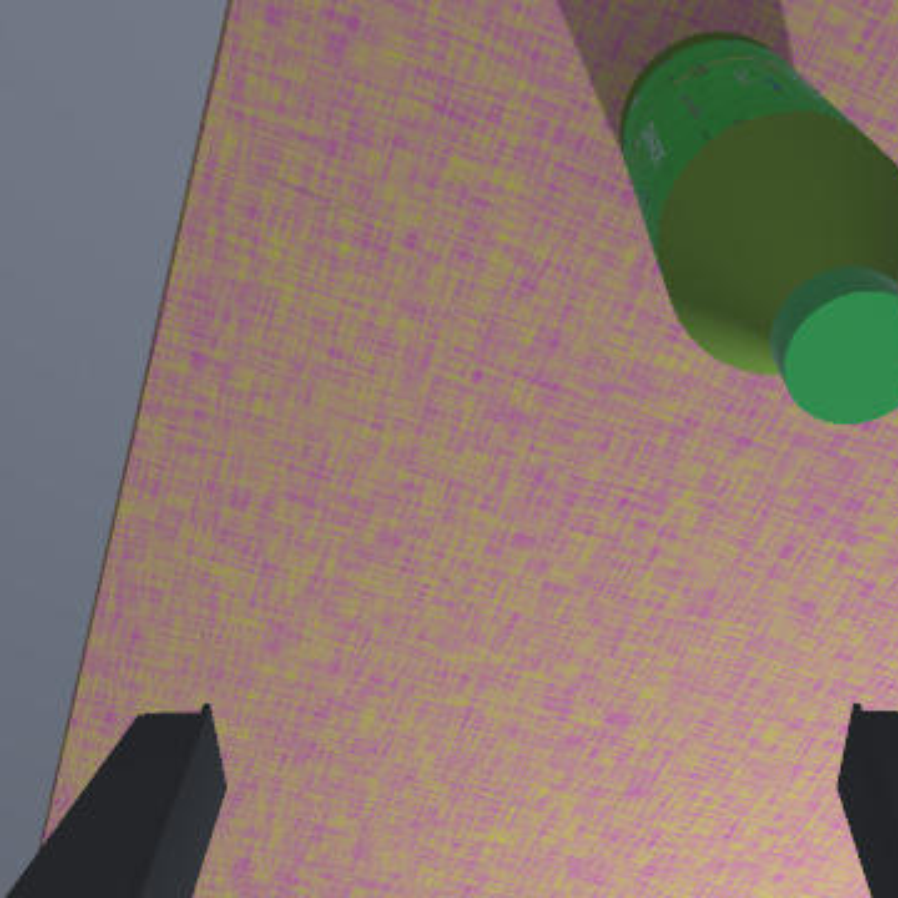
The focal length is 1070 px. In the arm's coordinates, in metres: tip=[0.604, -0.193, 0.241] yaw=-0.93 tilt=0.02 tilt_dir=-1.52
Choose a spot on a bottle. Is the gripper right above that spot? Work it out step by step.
Bottle: at (779, 228)
Spot straight below the gripper: (515, 130)
Error right in the picture ≈ 0.057 m
Error up in the picture ≈ 0.018 m, after correcting for the viewing angle (in raw pixels, the point is below the landing spot)
Picture right, in the arm's axes = (cos(yaw), sin(yaw)) = (cos(-0.93), sin(-0.93)) = (0.598, -0.802)
Picture up, in the arm's axes = (-sin(yaw), cos(yaw)) = (0.802, 0.598)
Move = error right × picture right + error up × picture up = 0.057 × (0.598, -0.802) + 0.018 × (0.802, 0.598) = (0.049, -0.035) m
New position = tip + move = (0.604, -0.193) + (0.049, -0.035) = (0.653, -0.228) m
Length of the move = √(0.049² + (-0.035)²) = 0.060 m
Lined up (within 0.02 m)? 0.060 ≥ 0.02, so no
